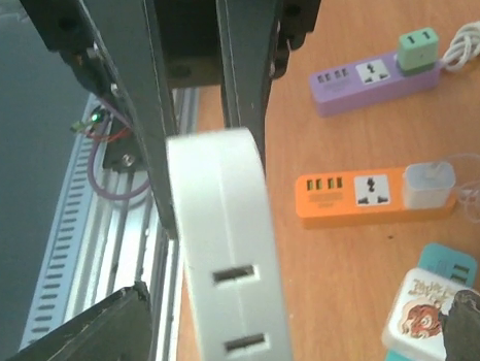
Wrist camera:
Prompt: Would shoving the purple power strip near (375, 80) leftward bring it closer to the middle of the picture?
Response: yes

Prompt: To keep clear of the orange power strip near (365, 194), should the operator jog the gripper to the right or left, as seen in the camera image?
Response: left

